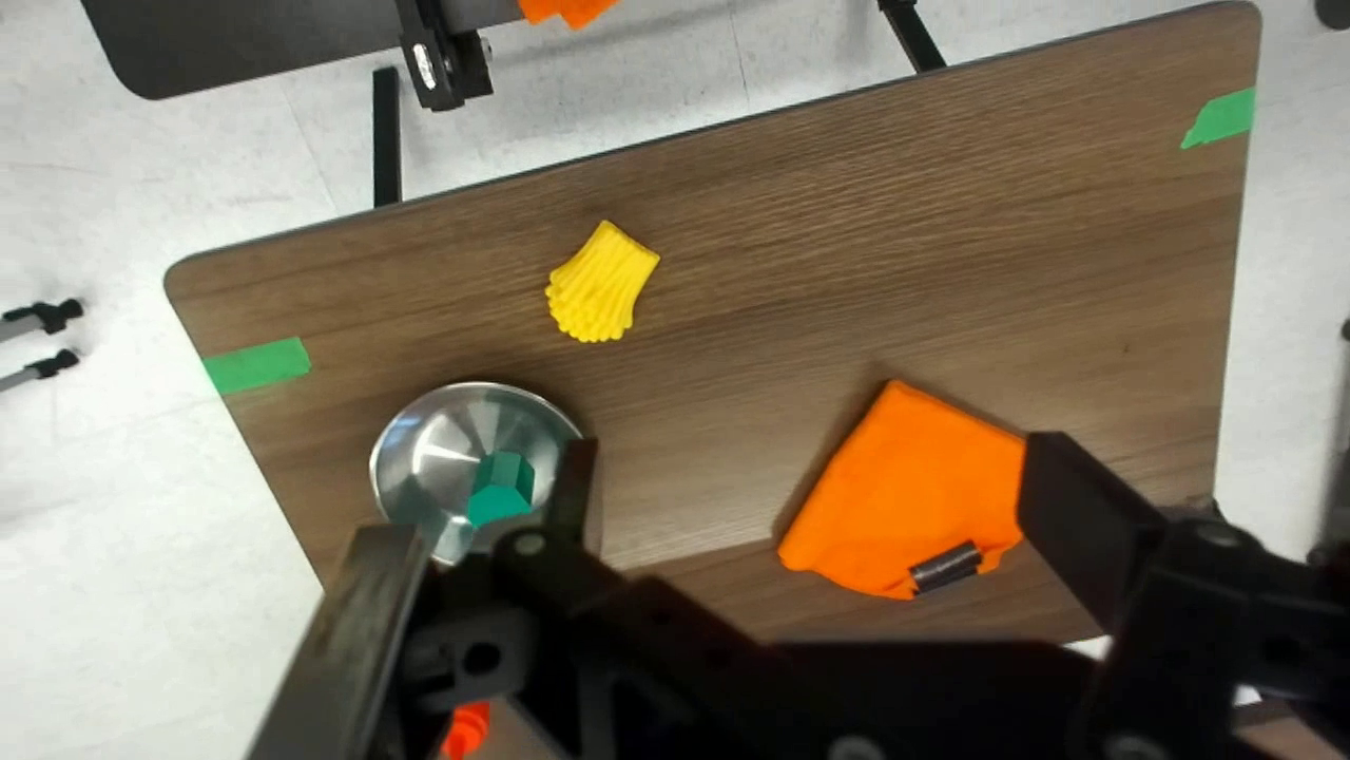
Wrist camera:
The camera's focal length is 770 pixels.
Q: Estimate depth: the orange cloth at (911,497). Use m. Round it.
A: 0.54 m
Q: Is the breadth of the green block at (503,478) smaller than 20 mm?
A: No
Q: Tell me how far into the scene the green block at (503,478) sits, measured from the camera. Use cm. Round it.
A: 47 cm
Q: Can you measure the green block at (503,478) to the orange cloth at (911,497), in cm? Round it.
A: 28 cm
